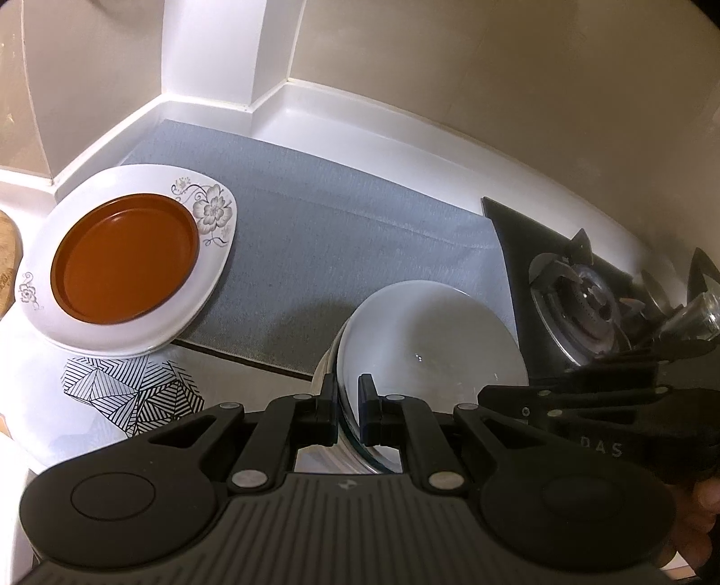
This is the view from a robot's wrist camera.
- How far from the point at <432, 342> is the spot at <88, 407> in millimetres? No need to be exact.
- About 241 mm.
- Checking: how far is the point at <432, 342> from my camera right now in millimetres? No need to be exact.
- About 200 mm.
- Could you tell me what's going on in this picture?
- A black gripper is holding white dishware tilted on its side over a kitchen counter, with a brown dish resting on a white floral plate to the left and a stove burner to the right.
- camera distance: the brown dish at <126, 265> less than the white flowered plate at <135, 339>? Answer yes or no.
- No.
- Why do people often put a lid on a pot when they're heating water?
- A lid traps heat and steam, so the water comes to a boil faster.
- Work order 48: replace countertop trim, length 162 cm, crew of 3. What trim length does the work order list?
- The work order lists a trim length of 162 cm.
